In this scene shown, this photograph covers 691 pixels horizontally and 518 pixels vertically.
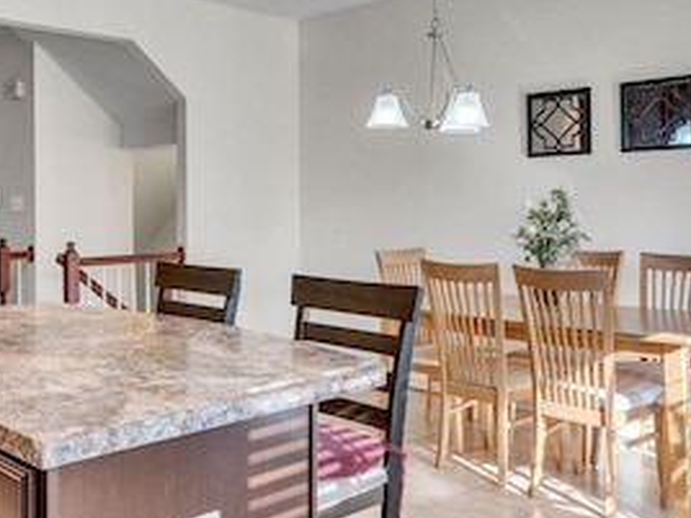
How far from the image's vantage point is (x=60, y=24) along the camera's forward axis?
449 cm

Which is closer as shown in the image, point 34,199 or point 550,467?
point 550,467

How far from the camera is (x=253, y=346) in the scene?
187 centimetres

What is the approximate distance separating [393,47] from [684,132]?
1982mm

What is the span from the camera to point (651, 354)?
11.1 ft

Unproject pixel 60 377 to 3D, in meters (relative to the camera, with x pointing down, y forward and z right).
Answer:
(0.23, 1.53, -0.57)

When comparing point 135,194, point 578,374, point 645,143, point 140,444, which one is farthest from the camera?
point 135,194

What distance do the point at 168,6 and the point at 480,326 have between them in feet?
9.93

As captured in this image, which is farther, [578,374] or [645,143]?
[645,143]

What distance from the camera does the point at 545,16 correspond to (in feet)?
15.7

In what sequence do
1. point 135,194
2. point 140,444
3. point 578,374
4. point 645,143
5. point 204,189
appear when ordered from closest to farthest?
1. point 140,444
2. point 578,374
3. point 645,143
4. point 204,189
5. point 135,194

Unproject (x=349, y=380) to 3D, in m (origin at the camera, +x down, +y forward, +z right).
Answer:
(0.24, 1.63, 0.00)

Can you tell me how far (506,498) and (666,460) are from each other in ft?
2.15

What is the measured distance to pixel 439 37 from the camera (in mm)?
5203

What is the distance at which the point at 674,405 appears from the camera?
3.42 meters

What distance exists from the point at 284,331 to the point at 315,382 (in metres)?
4.56

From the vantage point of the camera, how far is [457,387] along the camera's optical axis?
3890 millimetres

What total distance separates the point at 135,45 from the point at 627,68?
2.94 m

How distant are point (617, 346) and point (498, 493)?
83cm

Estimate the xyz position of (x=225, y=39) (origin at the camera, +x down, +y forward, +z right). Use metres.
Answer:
(-1.58, 5.54, -0.87)

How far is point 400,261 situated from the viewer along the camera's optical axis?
4.49 m

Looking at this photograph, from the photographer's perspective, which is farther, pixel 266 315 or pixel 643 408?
pixel 266 315

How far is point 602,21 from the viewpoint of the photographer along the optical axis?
4.59 m
